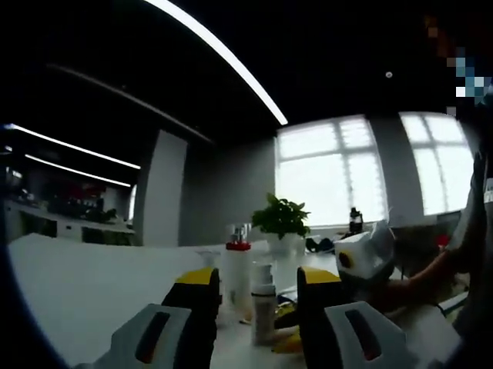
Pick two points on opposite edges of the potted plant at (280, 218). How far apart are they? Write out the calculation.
True size ≈ 29.9 cm
Edge pixels: (268, 204), (300, 241)
Size in pixels = √((300 − 268)² + (241 − 204)²) = 49 px
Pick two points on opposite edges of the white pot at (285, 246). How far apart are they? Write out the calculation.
True size ≈ 17.8 cm
Edge pixels: (269, 244), (299, 244)
Size in pixels = 299 − 269 = 30 px
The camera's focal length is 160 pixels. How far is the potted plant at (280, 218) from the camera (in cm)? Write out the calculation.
Depth = focal length × true size / size in pixels = 160 × 29.9 / 49 = 97.6 cm
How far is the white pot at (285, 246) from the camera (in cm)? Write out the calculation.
Depth = focal length × true size / size in pixels = 160 × 17.8 / 30 = 94.9 cm
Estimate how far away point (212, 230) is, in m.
3.08
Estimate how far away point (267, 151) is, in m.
2.87
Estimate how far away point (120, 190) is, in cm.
343.6
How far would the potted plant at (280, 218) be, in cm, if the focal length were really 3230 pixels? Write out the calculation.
Depth = focal length × true size / size in pixels = 3230 × 29.9 / 49 = 1971.0 cm
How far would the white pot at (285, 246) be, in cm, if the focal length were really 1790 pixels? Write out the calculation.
Depth = focal length × true size / size in pixels = 1790 × 17.8 / 30 = 1062.1 cm
